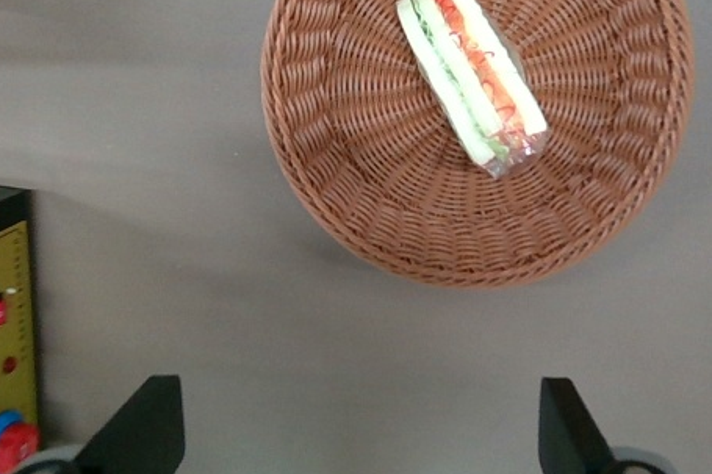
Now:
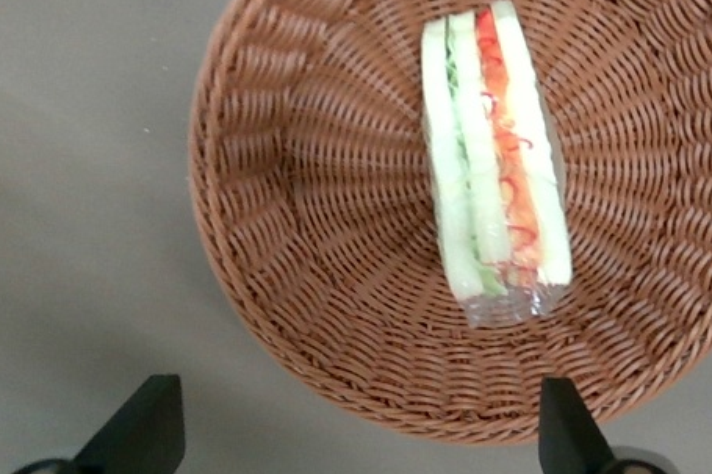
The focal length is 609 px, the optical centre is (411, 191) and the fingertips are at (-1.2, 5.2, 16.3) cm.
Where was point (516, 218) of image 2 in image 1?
[498, 102]
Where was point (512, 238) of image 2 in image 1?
[501, 115]
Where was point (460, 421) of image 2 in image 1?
[526, 263]
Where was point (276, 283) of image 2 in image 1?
[365, 219]
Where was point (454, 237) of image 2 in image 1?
[465, 129]
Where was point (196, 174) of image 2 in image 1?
[285, 164]
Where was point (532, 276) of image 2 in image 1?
[522, 134]
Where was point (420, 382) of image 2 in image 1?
[490, 250]
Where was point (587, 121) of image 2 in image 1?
[533, 22]
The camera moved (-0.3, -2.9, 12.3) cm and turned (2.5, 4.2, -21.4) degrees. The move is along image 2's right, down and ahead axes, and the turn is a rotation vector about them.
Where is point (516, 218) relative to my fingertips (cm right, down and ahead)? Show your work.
Match in image 1: (498, 102)
Lens distortion: small
Without the rotation = (498, 102) rotated by (-2.5, -4.2, 21.4) degrees = (475, 158)
Parallax in y = 158 - 218 = -60 px
Pixels from centre = 158 - 191 = -33 px
Depth = (focal length * move down - pixels from centre * move ahead) / parallax = (609 * (-2.9) - (-33) * 12.3) / (-60) = (-1766.1 - (-405.9)) / (-60) = -1360.2 / (-60) = 22.7 cm
Right of the camera = (x - centre x) * depth / focal length = (516 - 411) * 22.7 / 609 = 3.9 cm
Down from the camera = (y - centre y) * depth / focal length = (218 - 191) * 22.7 / 609 = 1.0 cm
Offset = (right, down, depth) - fingertips = (3.9, 1.0, 22.7) - (-1.2, 5.2, 16.3) = (5.1, -4.2, 6.4) cm
Between the fingers? no
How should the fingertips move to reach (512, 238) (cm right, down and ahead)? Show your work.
Match in image 1: (501, 115)
Lens distortion: small
Without the rotation = (501, 115) rotated by (-2.5, -4.2, 21.4) degrees = (473, 171)
Parallax in y = 171 - 238 = -67 px
Pixels from centre = 171 - 191 = -20 px
Depth = (focal length * move down - pixels from centre * move ahead) / parallax = (609 * (-2.9) - (-20) * 12.3) / (-67) = (-1766.1 - (-246)) / (-67) = -1520.1 / (-67) = 22.7 cm
Right of the camera = (x - centre x) * depth / focal length = (512 - 411) * 22.7 / 609 = 3.8 cm
Down from the camera = (y - centre y) * depth / focal length = (238 - 191) * 22.7 / 609 = 1.8 cm
Offset = (right, down, depth) - fingertips = (3.8, 1.8, 22.7) - (-1.2, 5.2, 16.3) = (5.0, -3.4, 6.4) cm
Between the fingers? no
